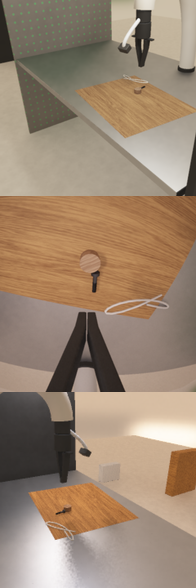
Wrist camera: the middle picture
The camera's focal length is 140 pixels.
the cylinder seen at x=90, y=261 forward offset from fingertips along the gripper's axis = 10.6cm
